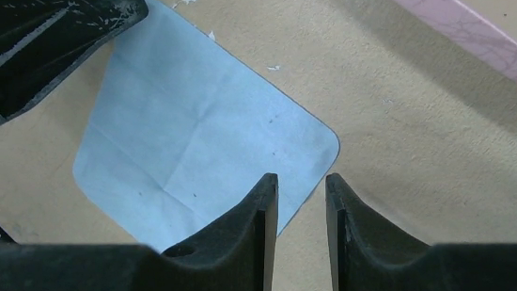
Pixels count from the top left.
Does reaching the light blue cloth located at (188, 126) mean moving the hand left or right?

left

How far past the fingertips, in the pointing direction, is the light blue cloth in centimetres? Round it. Leave out the unit.

5

